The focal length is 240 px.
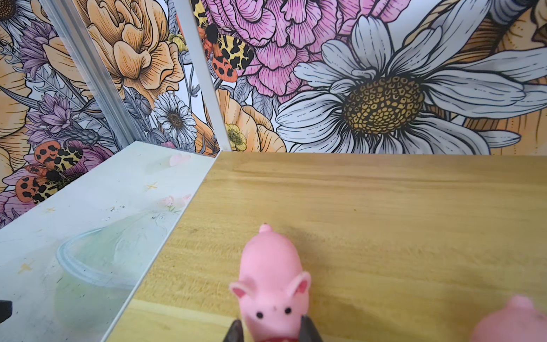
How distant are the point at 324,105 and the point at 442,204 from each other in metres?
0.27

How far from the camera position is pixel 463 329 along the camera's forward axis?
9.5 cm

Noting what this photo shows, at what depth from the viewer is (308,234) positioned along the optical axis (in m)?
0.14

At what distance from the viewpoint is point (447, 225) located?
0.446 feet

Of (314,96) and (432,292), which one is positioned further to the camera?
(314,96)

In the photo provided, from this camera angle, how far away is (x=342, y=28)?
32.2 centimetres

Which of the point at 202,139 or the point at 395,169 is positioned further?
the point at 202,139

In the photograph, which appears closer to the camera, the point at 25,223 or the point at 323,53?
the point at 323,53

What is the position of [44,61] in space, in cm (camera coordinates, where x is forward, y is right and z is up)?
(51.2, -47.8, 21.1)

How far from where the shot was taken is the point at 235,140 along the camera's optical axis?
0.52m

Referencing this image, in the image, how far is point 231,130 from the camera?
0.51m

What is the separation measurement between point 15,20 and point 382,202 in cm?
69.9

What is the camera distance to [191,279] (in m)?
0.13

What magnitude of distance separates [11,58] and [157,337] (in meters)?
0.64

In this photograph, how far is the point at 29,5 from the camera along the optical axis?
1.597 ft

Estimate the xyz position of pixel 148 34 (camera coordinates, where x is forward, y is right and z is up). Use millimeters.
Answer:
(476, -240, 241)

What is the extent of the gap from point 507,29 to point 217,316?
0.36 meters

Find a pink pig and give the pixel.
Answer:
[271,277]
